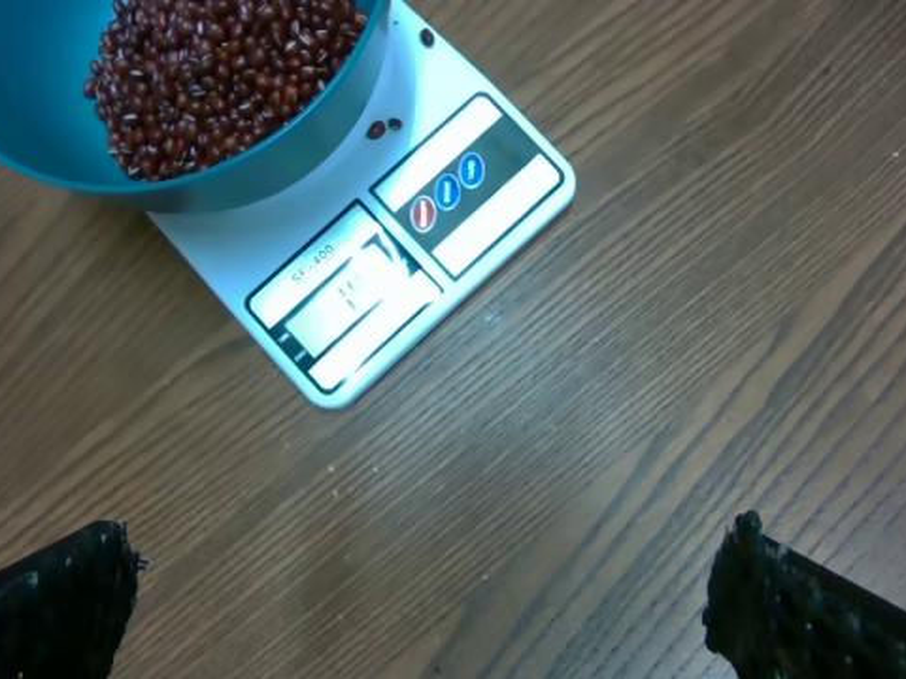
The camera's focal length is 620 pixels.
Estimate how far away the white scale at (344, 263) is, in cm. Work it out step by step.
True size ≈ 15.2 cm
Opposite edges: (238, 320), (499, 90)
Apparent size = √((499 - 238)² + (320 - 90)²) = 348 px
Distance from the camera = focal length · true size / apparent size = 620 · 15.2 / 348 = 27.1 cm
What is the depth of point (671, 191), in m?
0.277
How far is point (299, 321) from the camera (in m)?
0.263
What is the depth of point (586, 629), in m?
0.249
